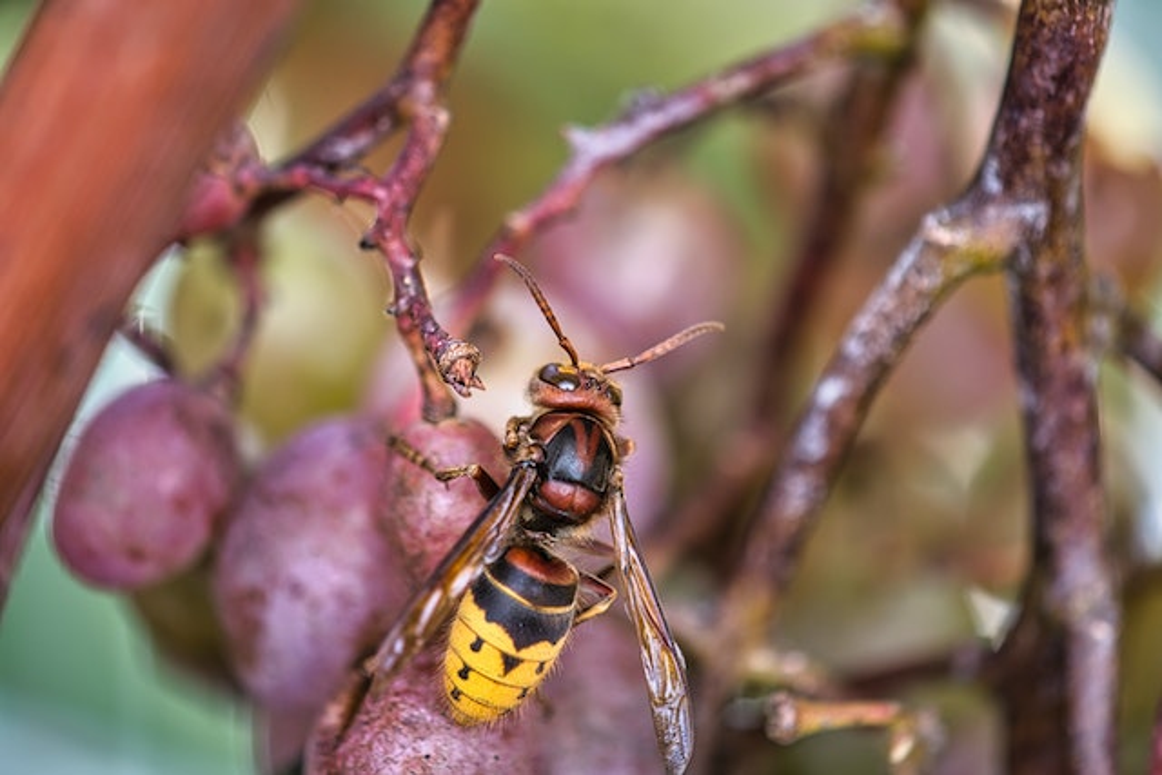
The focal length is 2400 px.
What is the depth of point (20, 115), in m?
0.13
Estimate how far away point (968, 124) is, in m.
0.22
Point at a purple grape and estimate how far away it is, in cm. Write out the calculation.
Position in the image: (311, 563)
Edges: (278, 708), (344, 418)
Size in the image = √((344 − 278)² + (708 − 418)²) = 297 px
Actual size ≈ 2.1 cm
Distance = focal length × actual size / size in the image = 2400 × 2.1 / 297 = 17.0 cm
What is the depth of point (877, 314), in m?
0.16
